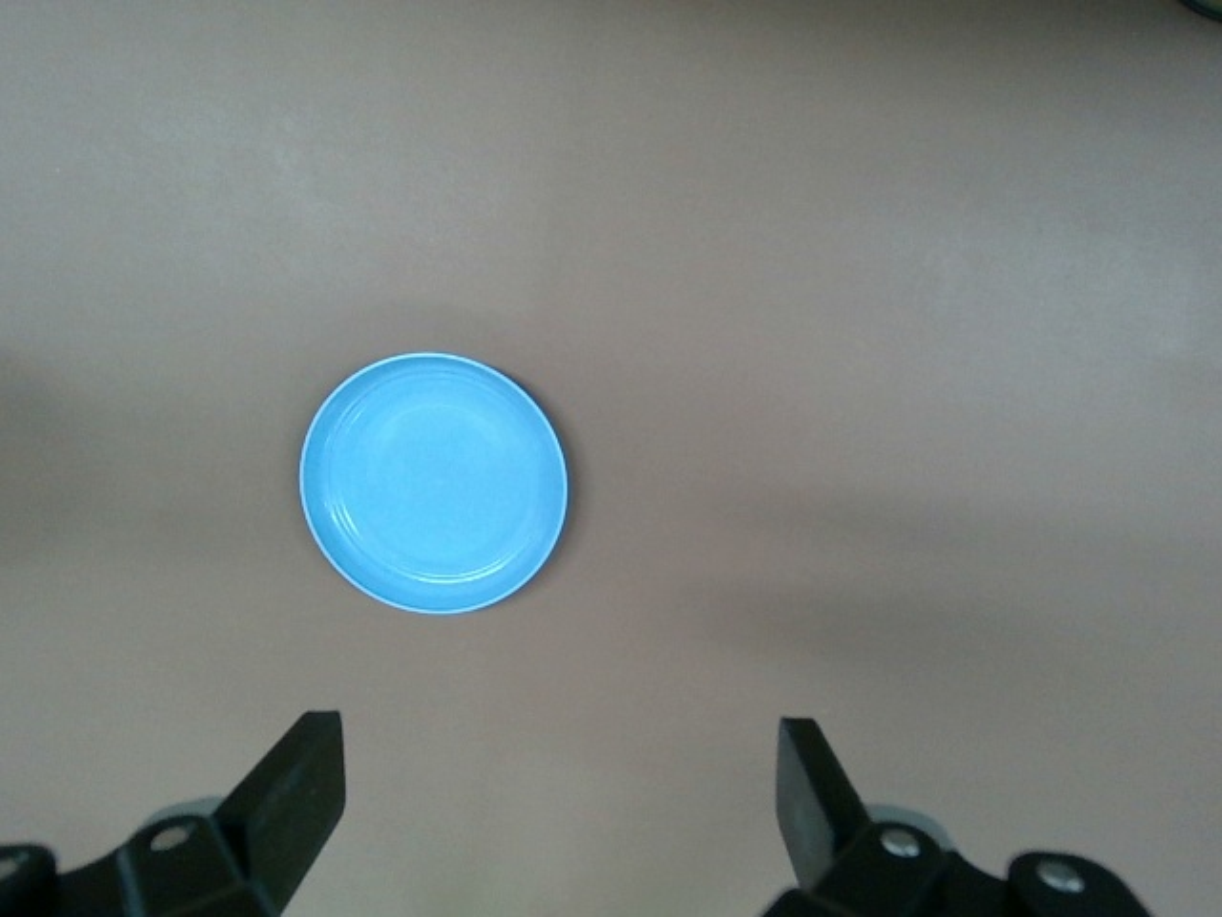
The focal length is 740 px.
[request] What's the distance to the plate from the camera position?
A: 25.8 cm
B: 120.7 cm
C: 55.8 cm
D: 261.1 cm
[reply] C
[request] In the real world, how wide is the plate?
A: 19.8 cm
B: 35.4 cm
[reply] A
